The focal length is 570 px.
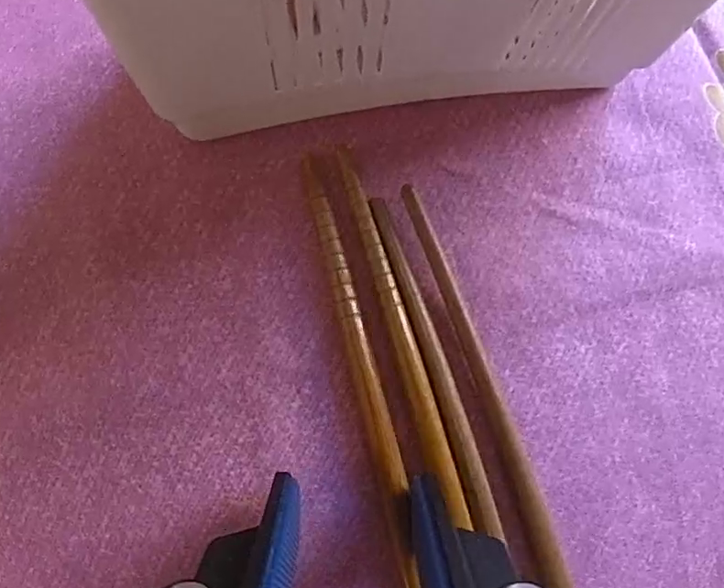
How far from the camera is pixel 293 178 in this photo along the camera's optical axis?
0.459 ft

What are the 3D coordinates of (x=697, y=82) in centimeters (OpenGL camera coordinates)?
(11.1, 7.3, -15.4)

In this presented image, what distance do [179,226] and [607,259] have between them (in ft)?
0.36

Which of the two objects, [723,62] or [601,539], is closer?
[601,539]

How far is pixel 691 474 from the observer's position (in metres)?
0.13

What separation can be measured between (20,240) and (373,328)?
99mm

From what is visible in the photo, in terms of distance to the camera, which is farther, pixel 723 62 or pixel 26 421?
pixel 723 62

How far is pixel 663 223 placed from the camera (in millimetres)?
144

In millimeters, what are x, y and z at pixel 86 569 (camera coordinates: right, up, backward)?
(-71, -69, -120)

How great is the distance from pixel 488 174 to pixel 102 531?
5.33 inches

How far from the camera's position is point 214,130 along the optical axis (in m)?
0.13

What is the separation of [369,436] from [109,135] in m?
0.11

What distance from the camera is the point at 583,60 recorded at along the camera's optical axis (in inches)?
5.10

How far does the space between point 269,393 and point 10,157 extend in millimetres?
104

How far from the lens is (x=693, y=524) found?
0.13m

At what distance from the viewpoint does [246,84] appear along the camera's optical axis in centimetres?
11.4

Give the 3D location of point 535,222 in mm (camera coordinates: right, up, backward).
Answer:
(45, 19, -142)

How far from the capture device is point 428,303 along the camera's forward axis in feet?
0.45

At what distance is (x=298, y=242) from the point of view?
137mm

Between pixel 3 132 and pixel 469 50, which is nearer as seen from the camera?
pixel 469 50

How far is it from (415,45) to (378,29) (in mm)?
11
